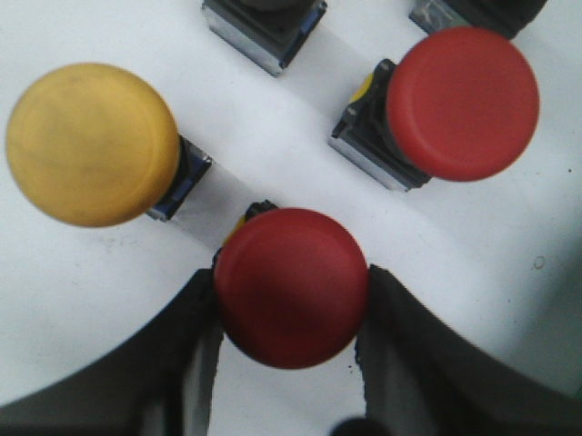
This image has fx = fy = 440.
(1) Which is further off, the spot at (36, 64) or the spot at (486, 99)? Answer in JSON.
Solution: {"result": "spot at (36, 64)"}
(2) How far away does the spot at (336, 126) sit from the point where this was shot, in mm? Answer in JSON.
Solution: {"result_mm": 166}
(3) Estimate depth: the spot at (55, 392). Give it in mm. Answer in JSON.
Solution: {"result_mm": 66}
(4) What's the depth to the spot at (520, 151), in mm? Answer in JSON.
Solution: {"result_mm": 112}
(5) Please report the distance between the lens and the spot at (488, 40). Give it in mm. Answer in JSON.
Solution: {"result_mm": 110}
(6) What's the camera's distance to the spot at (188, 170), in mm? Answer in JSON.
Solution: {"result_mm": 148}
